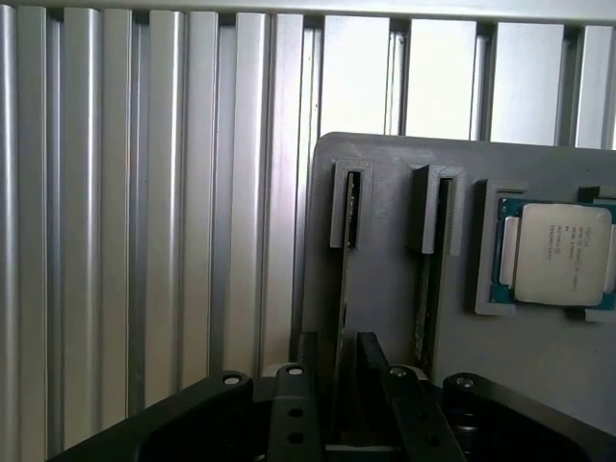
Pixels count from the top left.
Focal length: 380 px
For the thin green ram stick at pixel x=346, y=254 and the spot at pixel x=314, y=54, which is farther from the camera?
Answer:
the spot at pixel x=314, y=54
Tell me the distance from the camera to the spot at pixel x=325, y=156.
Answer:
17.1 cm
Estimate the camera's range to the spot at pixel x=571, y=228.
Answer:
15.6 cm
what is distance of the spot at pixel x=320, y=267 to the camera
Answer:
17.5 cm
which is nearer, the spot at pixel x=523, y=301 or the spot at pixel x=233, y=377
Answer:
the spot at pixel x=233, y=377
How far does the camera sit from the spot at pixel x=584, y=90?
Answer:
17.4 cm
